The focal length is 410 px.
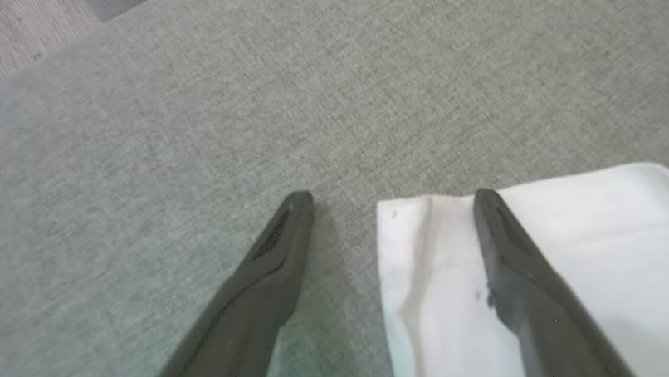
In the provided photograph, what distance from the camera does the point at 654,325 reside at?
0.083 m

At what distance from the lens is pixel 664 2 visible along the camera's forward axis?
109 mm

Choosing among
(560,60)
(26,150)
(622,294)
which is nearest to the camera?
(622,294)

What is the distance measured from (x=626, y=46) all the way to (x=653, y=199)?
0.048 meters

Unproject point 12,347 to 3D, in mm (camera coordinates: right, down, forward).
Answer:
(-79, 39, 108)

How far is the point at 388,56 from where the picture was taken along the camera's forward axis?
0.118 metres

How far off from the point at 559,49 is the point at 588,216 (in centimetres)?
5.0

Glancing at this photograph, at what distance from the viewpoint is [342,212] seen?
0.346 feet

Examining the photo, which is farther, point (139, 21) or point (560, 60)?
point (139, 21)

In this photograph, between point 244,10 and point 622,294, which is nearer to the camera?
point 622,294

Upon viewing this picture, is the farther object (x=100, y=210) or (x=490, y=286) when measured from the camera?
(x=100, y=210)

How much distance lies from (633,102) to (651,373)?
0.229 ft

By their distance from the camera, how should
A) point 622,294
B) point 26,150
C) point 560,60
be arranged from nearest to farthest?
point 622,294 → point 560,60 → point 26,150

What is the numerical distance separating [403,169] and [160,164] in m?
0.067

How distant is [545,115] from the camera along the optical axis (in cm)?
10.4

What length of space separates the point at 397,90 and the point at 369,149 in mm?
19

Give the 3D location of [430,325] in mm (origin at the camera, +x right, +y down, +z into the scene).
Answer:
(21, 31, 90)

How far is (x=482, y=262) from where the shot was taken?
0.094 metres

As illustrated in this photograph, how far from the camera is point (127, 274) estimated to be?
0.358ft

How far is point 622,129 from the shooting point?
99mm

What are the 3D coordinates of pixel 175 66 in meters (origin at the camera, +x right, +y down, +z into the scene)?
(-0.048, -0.037, 0.130)

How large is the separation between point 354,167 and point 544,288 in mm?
56

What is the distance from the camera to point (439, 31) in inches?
4.63
